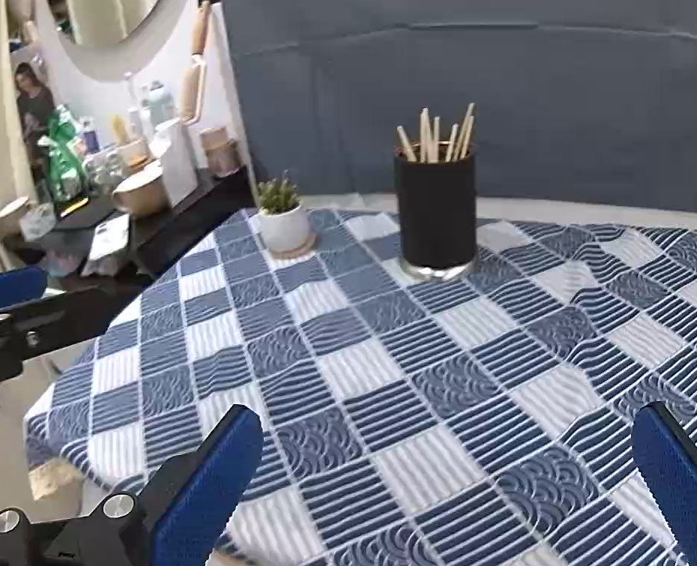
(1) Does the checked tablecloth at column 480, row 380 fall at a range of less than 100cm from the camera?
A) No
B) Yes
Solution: B)
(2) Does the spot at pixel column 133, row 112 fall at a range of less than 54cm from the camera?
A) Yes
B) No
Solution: B)
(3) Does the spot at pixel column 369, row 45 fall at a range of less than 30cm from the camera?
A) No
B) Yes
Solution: A)
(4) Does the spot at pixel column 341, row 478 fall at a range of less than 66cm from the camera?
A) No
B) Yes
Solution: B)
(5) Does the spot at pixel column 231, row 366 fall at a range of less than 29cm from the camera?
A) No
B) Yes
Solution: A)
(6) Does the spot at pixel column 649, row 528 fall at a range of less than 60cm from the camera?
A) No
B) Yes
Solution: B)
